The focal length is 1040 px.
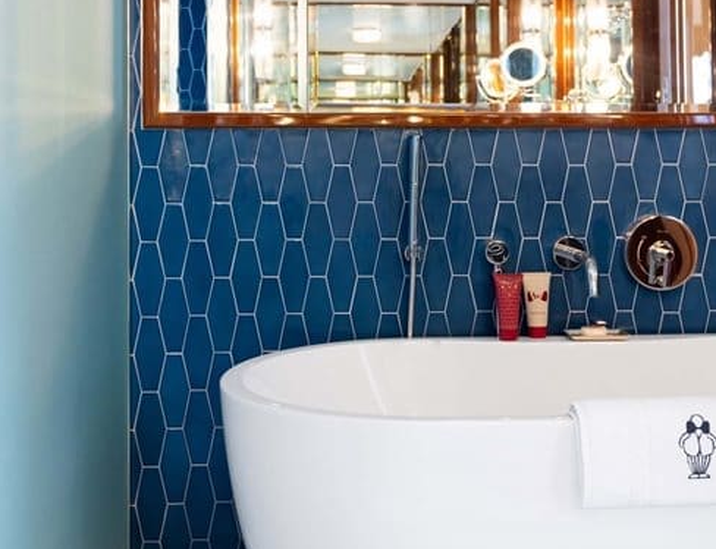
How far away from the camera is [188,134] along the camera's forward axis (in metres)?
2.51

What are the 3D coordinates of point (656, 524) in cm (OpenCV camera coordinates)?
(48, 40, 166)

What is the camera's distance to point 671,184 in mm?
2554

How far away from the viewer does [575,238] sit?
2.54m

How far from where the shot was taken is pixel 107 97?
2291 mm

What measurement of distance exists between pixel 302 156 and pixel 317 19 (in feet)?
1.10

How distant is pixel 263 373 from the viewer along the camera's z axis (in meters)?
2.09

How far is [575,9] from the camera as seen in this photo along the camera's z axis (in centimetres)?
252

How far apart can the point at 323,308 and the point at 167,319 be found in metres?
0.37

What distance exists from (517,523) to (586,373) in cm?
85

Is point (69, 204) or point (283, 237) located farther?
point (283, 237)

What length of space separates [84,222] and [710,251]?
151 cm

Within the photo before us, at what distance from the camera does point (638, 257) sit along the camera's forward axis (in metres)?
2.55

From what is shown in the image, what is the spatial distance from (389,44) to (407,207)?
40 cm

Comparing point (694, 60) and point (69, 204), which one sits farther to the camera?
point (694, 60)

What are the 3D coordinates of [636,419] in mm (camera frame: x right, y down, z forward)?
(432, 224, 1614)

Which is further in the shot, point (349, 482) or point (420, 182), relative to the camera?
point (420, 182)

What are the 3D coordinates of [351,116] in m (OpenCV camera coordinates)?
(-0.02, -0.38, 2.50)

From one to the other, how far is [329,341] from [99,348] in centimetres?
57

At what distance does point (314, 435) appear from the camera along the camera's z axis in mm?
1709

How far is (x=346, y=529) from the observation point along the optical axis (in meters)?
1.70
